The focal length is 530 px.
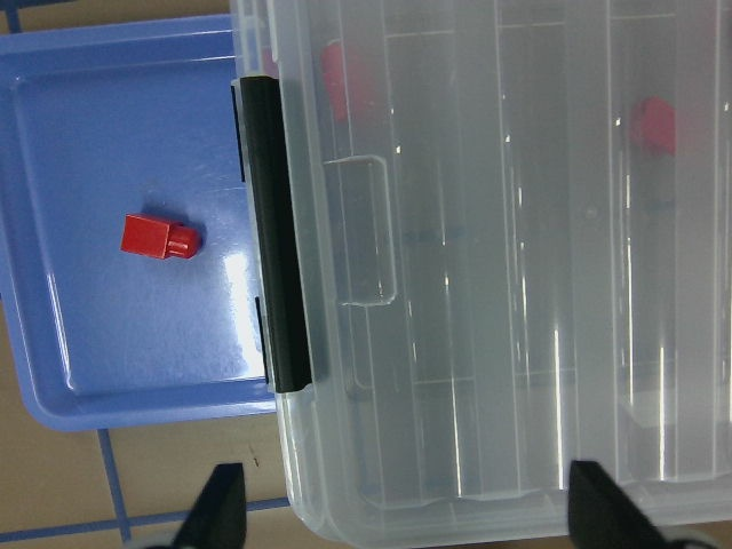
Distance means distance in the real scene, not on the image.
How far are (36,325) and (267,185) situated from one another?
30.3 cm

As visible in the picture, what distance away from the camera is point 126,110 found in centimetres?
44.5

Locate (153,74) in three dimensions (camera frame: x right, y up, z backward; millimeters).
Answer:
(-181, 166, -441)

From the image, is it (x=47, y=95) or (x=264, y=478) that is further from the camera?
(x=264, y=478)

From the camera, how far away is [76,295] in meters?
0.469

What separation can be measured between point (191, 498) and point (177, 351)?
14.6cm

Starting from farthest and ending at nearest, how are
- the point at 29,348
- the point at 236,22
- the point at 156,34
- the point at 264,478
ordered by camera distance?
the point at 264,478 → the point at 29,348 → the point at 156,34 → the point at 236,22

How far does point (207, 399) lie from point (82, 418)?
10.9 centimetres

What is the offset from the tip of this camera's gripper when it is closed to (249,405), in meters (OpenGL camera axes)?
(-0.119, -0.058, -0.307)

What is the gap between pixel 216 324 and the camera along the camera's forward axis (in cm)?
47.6

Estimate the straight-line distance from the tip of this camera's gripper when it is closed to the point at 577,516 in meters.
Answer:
0.048

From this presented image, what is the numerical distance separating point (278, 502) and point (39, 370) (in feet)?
0.809

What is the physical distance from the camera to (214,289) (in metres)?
0.472

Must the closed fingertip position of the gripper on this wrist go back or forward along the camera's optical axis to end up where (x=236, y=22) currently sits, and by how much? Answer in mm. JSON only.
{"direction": "forward", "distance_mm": 123}

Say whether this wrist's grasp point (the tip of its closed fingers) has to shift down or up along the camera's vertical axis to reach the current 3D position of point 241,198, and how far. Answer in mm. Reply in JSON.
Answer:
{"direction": "up", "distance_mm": 124}

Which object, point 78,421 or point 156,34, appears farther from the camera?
point 78,421

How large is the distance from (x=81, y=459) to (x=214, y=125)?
13.15 inches

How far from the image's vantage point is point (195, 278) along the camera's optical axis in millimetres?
470

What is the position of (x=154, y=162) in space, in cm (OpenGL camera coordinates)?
(-18.5, 9.5, -45.3)

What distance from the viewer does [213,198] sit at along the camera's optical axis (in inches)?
18.09

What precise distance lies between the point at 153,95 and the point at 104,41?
0.052m

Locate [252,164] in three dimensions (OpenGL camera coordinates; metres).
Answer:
(-0.065, 0.060, -0.290)

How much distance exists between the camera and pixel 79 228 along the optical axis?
1.509 feet

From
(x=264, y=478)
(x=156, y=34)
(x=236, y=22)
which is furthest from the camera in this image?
(x=264, y=478)

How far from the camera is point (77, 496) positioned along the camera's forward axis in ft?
1.647

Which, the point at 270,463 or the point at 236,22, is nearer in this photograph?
the point at 236,22

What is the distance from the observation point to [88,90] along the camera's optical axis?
1.450 feet
